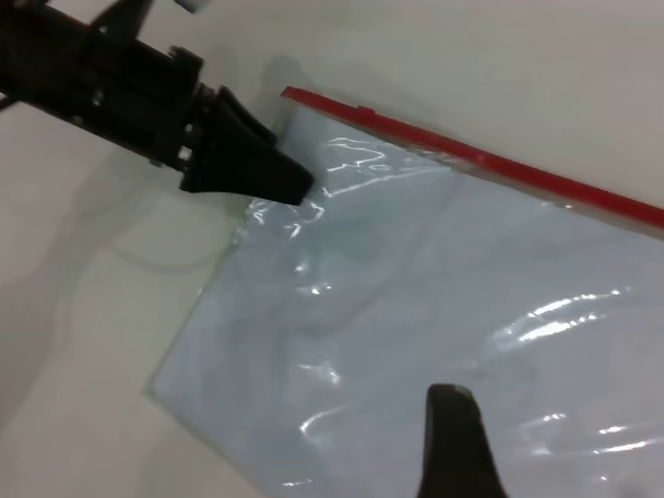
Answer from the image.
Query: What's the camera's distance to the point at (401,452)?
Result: 31.2 centimetres
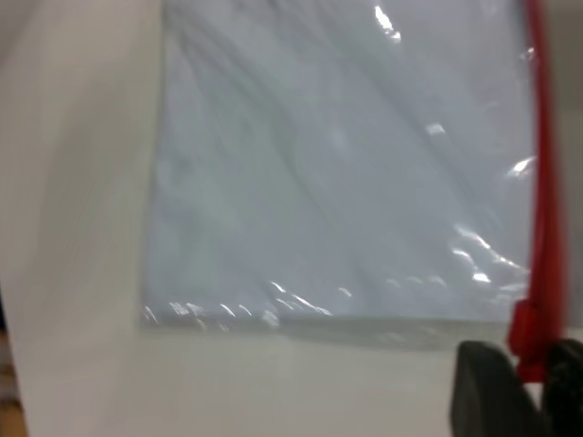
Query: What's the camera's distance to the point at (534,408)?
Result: 9.7 centimetres
